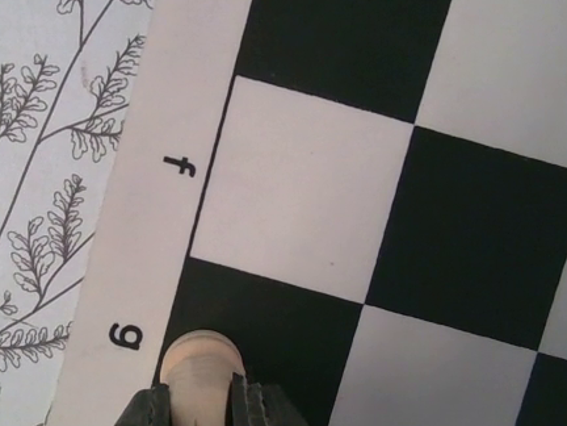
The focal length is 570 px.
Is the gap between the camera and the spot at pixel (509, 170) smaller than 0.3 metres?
yes
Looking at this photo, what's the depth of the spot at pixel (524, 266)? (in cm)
12.1 centimetres
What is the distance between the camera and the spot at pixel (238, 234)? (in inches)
4.5 inches
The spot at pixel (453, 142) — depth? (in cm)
11.8 centimetres
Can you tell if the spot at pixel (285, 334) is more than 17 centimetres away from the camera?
no
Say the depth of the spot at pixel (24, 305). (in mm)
111 millimetres
